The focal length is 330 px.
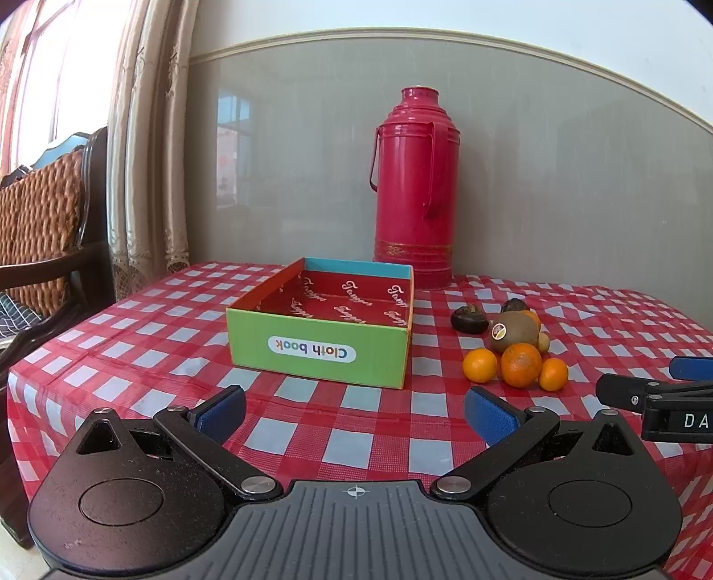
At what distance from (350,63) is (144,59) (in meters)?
0.47

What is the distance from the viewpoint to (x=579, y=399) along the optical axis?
0.827 ft

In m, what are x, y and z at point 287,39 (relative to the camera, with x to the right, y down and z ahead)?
(-0.155, -0.609, 0.563)

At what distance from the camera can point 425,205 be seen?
501 mm

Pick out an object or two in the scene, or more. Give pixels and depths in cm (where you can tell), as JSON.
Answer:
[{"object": "tall red thermos", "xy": [417, 196], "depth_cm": 50.1}, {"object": "woven cushion", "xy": [40, 223]}]

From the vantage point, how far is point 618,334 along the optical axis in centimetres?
38.2

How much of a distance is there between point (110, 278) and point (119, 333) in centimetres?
46.7

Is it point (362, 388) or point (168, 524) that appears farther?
point (362, 388)

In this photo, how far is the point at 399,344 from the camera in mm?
261

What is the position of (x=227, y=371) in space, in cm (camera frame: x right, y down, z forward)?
(-11.8, 5.8, 28.9)

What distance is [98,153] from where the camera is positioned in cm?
58.1

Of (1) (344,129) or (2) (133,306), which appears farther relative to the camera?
(1) (344,129)

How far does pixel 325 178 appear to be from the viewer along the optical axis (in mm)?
662

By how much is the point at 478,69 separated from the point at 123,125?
783 mm

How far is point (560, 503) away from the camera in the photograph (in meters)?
0.05

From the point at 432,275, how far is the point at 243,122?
0.54 meters

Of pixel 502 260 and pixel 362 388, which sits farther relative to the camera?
pixel 502 260

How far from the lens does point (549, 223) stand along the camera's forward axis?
616 millimetres
